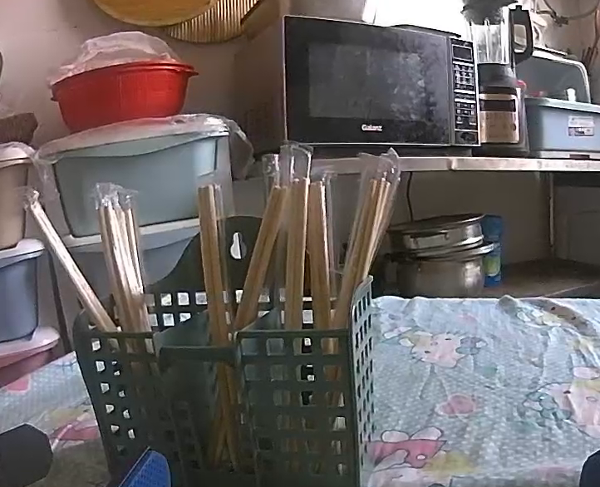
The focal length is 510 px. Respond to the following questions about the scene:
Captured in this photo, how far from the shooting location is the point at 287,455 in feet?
0.853

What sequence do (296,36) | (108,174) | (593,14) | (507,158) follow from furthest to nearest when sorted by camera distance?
(593,14)
(507,158)
(296,36)
(108,174)

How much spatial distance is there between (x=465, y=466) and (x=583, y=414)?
0.116 meters

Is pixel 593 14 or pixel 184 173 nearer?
pixel 184 173

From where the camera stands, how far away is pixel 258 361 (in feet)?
0.840

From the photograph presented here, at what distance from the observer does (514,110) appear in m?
1.110

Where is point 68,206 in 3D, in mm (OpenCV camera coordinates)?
(-405, -74, 828)

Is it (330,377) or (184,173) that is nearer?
(330,377)

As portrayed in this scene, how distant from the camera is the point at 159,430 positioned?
0.923ft

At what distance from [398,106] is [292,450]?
0.861 m

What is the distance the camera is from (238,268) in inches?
12.96

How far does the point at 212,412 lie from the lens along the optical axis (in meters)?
0.270

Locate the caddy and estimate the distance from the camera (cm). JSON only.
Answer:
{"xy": [228, 399], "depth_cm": 26.5}

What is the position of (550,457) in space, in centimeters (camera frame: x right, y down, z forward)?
(15.5, 13.2, 27.0)

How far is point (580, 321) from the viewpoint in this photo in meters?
0.514

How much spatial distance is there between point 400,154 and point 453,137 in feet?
0.459

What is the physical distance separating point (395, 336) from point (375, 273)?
0.675m

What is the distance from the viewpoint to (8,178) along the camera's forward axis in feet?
2.534
